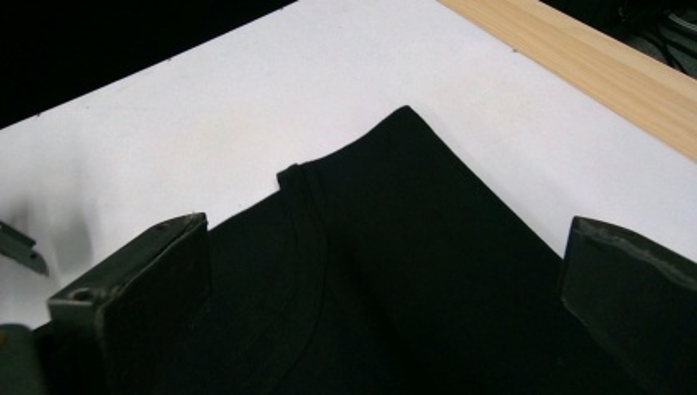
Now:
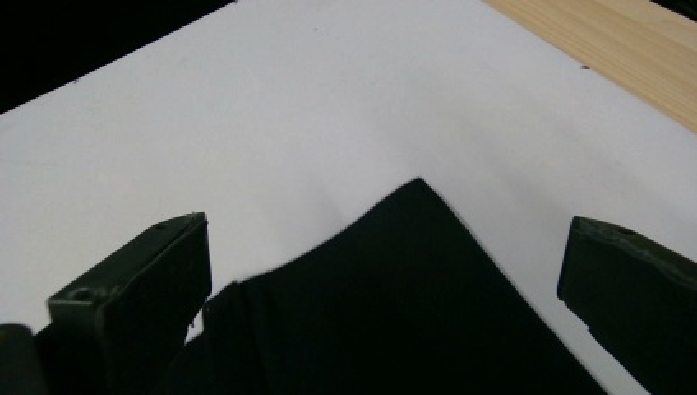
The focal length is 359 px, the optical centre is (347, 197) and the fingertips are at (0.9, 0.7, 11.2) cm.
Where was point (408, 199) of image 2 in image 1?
[401, 119]
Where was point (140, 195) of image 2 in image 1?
[223, 126]
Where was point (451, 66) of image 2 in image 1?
[430, 50]
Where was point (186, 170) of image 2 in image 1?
[254, 112]
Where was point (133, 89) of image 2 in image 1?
[213, 63]
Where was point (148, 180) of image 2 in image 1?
[228, 117]
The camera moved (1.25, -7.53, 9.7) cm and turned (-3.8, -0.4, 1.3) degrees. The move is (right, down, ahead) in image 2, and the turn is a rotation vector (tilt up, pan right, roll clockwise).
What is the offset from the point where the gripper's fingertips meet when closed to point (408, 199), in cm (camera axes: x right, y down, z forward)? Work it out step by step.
Same point in image 1: (401, 119)
Lens distortion: small
With the camera's turn undone = (401, 119) rotated by (3.8, 0.4, -1.3) degrees = (402, 92)
Disparity in y = 92 - 199 = -107 px
Pixels from centre = 92 - 197 = -105 px
Depth = (focal length * move down - pixels from centre * move ahead) / disparity = (359 * (-7.53) - (-105) * 9.7) / (-107) = (-2703.27 - (-1018.5)) / (-107) = -1684.77 / (-107) = 15.7 cm
Right of the camera = (x - centre x) * depth / focal length = (408 - 347) * 15.7 / 359 = 2.7 cm
Down from the camera = (y - centre y) * depth / focal length = (199 - 197) * 15.7 / 359 = 0.1 cm
Offset = (right, down, depth) - fingertips = (2.7, 0.1, 15.7) - (0.9, 0.7, 11.2) = (1.8, -0.6, 4.5) cm
Is that point where the fingertips would close? no
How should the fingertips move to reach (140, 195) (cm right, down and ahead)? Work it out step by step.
Same point in image 1: (223, 126)
Lens distortion: small
With the camera's turn undone = (223, 126) rotated by (3.8, 0.4, -1.3) degrees = (222, 104)
Disparity in y = 104 - 195 = -91 px
Pixels from centre = 104 - 197 = -93 px
Depth = (focal length * move down - pixels from centre * move ahead) / disparity = (359 * (-7.53) - (-93) * 9.7) / (-91) = (-2703.27 - (-902.1)) / (-91) = -1801.17 / (-91) = 19.8 cm
Right of the camera = (x - centre x) * depth / focal length = (140 - 347) * 19.8 / 359 = -11.4 cm
Down from the camera = (y - centre y) * depth / focal length = (195 - 197) * 19.8 / 359 = -0.1 cm
Offset = (right, down, depth) - fingertips = (-11.4, -0.1, 19.8) - (0.9, 0.7, 11.2) = (-12.3, -0.8, 8.6) cm
Is that point where the fingertips would close? no
